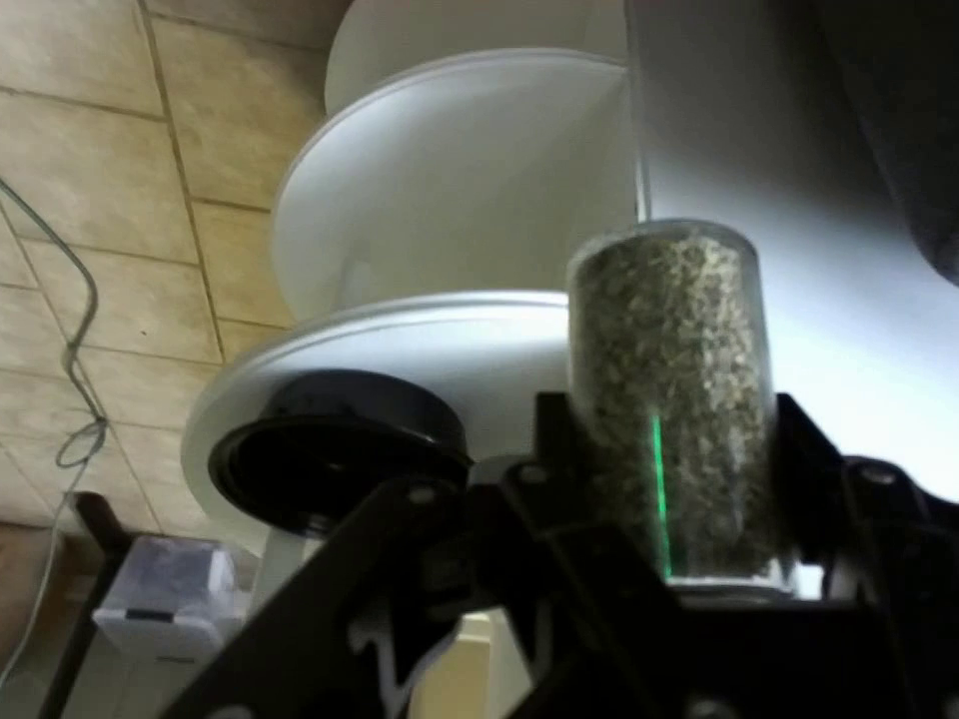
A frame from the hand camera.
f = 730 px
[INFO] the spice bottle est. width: 4.1 centimetres
